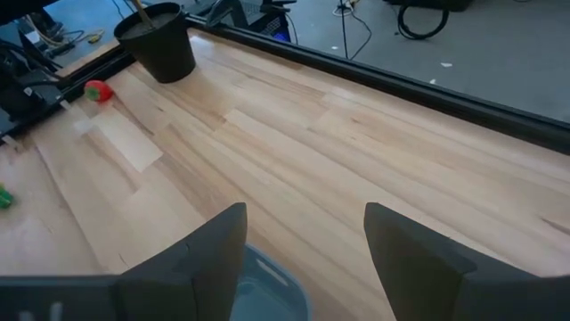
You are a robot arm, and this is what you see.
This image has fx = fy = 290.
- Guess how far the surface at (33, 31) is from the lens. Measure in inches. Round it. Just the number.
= 127
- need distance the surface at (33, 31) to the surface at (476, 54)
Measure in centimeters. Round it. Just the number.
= 431
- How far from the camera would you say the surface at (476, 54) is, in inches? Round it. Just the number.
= 65
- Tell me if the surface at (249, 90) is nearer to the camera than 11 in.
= no
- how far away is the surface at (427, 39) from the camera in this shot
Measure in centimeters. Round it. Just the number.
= 184
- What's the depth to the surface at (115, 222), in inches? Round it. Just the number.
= 14
